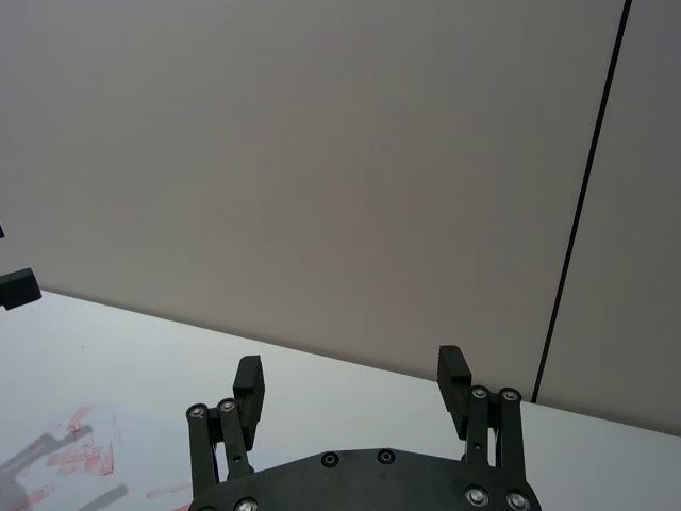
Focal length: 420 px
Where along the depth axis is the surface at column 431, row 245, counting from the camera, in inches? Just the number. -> 15.7
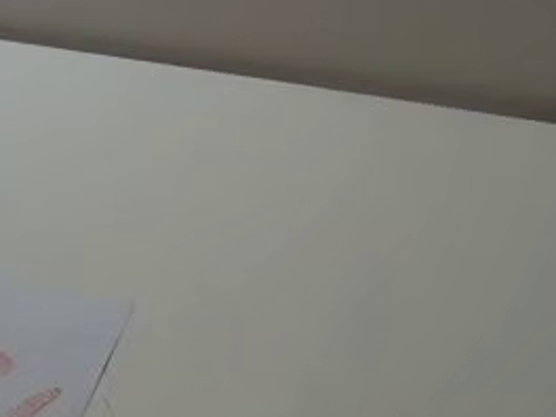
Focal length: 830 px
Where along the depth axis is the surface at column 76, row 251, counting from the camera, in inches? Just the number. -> 11.5
